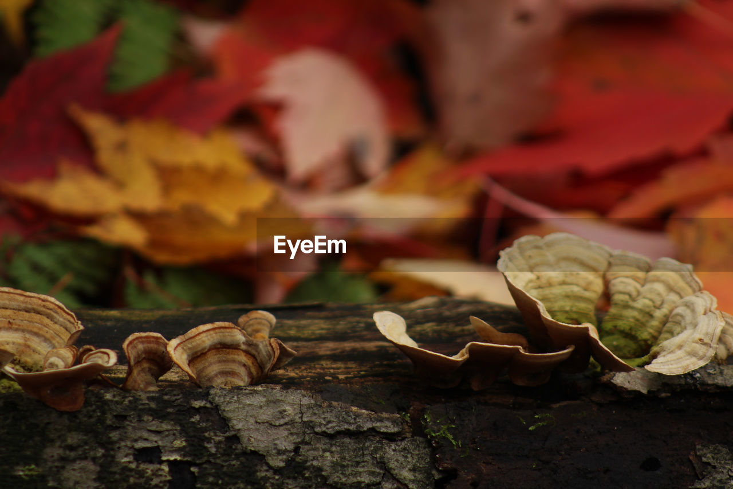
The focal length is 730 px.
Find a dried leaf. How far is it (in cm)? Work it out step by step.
Pixel: (161, 191)
Edges: (5, 184), (293, 215)
Size in the image = sqrt((293 - 5)^2 + (215 - 184)^2) = 290 px
True size ≈ 9.5 cm
Distance = focal length * true size / size in the image = 730 * 9.5 / 290 = 23.9 cm
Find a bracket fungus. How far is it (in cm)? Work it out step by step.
Pixel: (473, 356)
Edges: (379, 331), (566, 359)
Size in the image = sqrt((566 - 379)^2 + (359 - 331)^2) = 189 px
True size ≈ 3.9 cm
Distance = focal length * true size / size in the image = 730 * 3.9 / 189 = 15.1 cm
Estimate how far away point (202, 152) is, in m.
0.263
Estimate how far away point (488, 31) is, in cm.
28.9
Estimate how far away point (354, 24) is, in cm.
31.8
